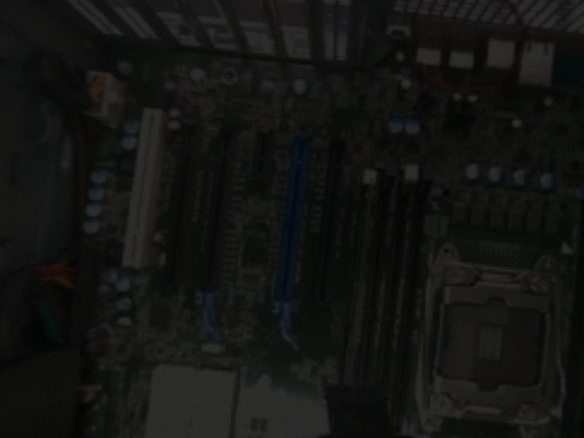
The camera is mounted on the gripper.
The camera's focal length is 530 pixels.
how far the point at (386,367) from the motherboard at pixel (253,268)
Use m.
0.091
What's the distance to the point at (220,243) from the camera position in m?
0.296
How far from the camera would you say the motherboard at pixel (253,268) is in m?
0.295
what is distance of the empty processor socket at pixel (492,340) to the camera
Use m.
0.282
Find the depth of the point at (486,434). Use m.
0.282
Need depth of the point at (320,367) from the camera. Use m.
0.290
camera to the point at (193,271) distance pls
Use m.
0.297
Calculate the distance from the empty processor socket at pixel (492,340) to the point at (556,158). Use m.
0.108
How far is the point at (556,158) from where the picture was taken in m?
0.286
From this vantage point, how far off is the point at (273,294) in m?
0.289
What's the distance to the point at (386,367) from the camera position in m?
0.286
